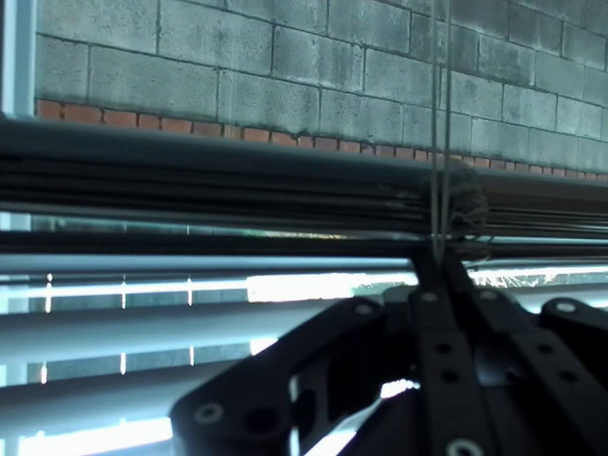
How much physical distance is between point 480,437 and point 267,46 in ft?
5.91

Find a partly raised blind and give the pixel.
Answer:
[189,183]

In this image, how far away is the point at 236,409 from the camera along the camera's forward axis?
0.09 meters

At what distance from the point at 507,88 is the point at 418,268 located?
238.2 centimetres

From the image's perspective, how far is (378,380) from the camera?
123 millimetres

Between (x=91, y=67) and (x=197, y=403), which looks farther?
(x=91, y=67)

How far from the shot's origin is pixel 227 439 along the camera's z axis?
0.274 feet

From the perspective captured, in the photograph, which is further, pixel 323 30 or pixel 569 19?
pixel 569 19

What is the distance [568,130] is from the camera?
2392 mm

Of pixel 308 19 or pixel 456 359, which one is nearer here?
pixel 456 359

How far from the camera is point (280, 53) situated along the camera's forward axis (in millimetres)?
1740

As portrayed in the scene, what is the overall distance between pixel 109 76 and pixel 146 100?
12.2 cm

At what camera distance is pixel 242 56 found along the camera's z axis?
1685 millimetres

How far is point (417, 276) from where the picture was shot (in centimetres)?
14.0

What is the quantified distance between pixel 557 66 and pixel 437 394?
9.033 ft

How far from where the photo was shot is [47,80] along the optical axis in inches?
57.45

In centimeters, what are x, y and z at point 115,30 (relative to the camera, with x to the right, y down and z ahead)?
(-59.0, -62.3, 152.6)

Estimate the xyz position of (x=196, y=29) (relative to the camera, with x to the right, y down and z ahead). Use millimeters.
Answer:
(-362, -676, 1622)
